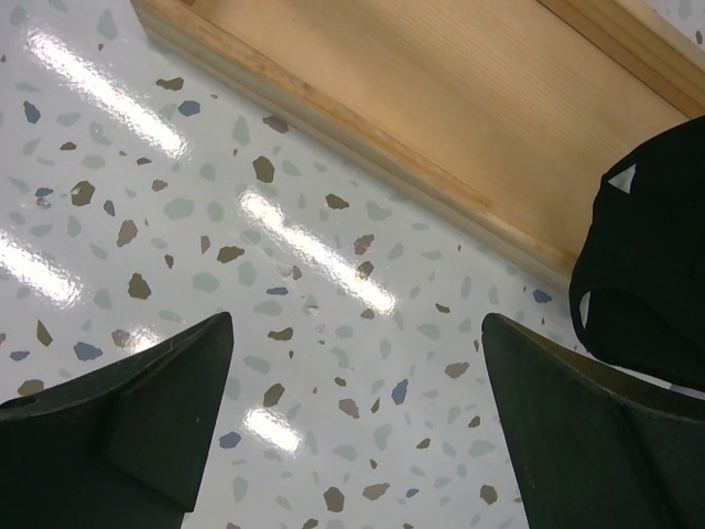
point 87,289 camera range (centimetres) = 30.8
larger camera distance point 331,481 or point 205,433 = point 331,481
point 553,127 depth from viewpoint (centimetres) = 39.2
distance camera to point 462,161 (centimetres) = 37.1
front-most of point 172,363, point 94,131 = point 172,363
